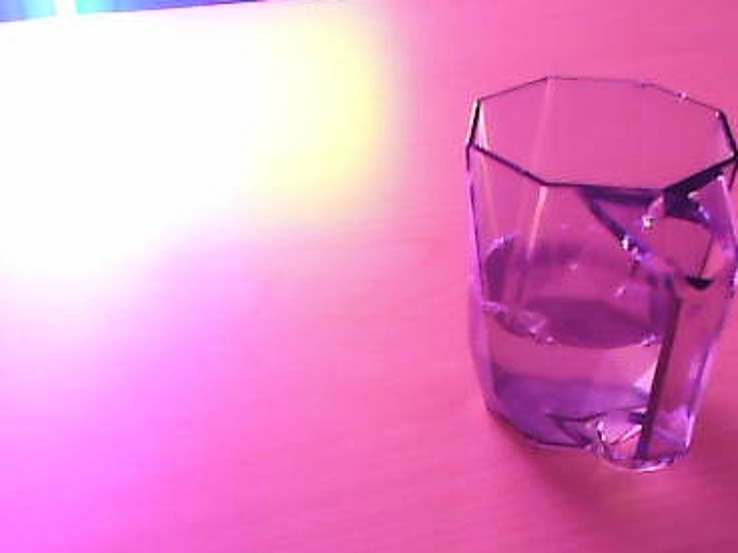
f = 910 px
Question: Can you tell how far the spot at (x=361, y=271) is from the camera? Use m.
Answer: That's 0.393 m.

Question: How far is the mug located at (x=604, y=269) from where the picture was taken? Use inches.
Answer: 9.4 in or so.

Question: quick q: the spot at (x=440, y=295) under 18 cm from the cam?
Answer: no

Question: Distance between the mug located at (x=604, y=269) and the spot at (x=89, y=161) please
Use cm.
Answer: They're about 33.1 cm apart.

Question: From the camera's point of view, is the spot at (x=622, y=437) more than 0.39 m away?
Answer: no

